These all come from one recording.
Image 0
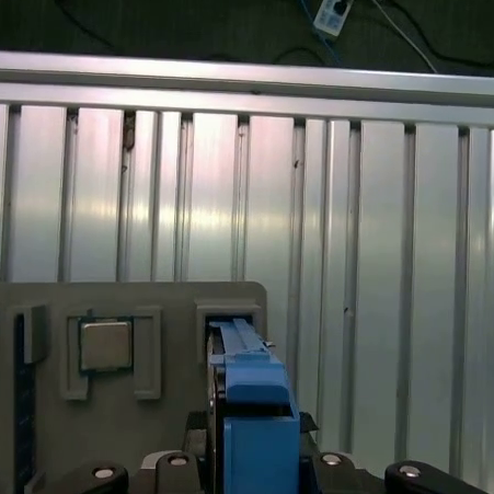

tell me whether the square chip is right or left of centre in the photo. left
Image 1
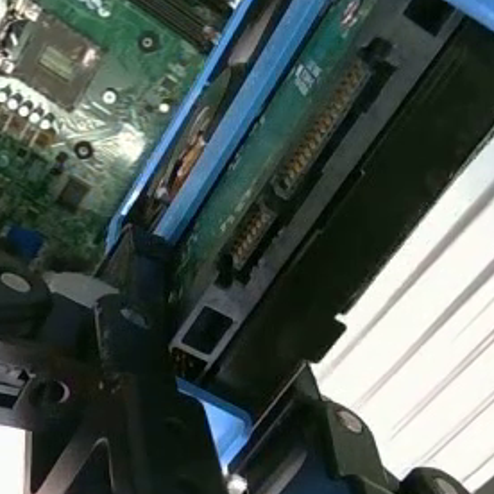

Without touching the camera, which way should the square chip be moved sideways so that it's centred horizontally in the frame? right
